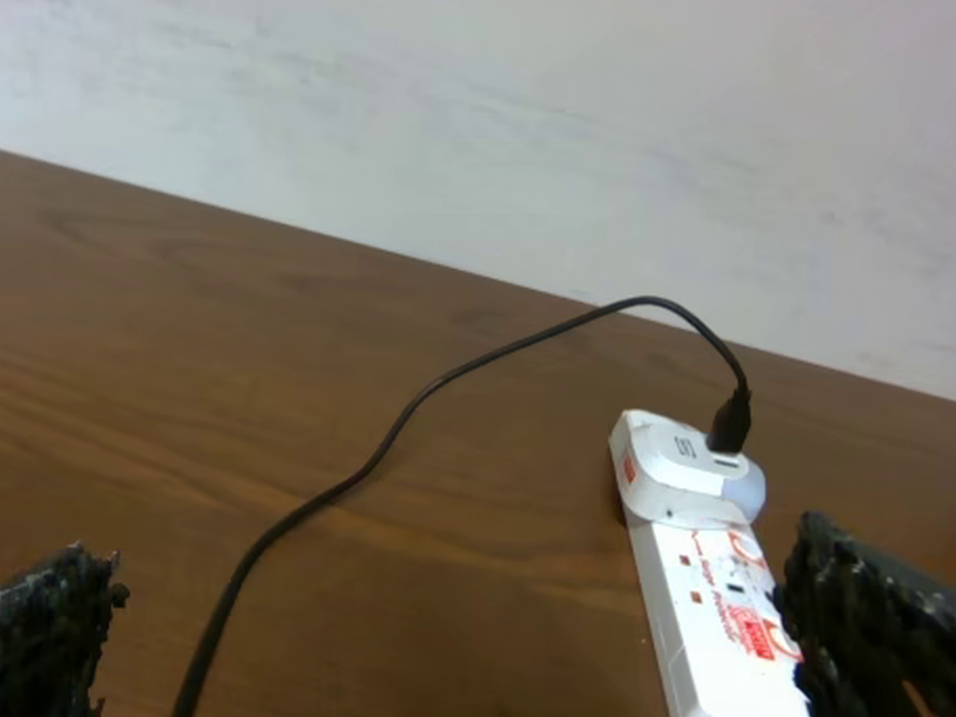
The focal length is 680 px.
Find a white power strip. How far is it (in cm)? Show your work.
Pixel: (690, 489)
Edges: (642, 586), (764, 562)
Size in pixels = √((764 - 642)² + (586 - 562)²) = 124 px
True size ≈ 5.6 cm
Depth = focal length × true size / size in pixels = 680 × 5.6 / 124 = 30.7 cm
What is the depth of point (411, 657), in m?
0.269
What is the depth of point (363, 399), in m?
0.410
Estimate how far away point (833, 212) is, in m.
0.560
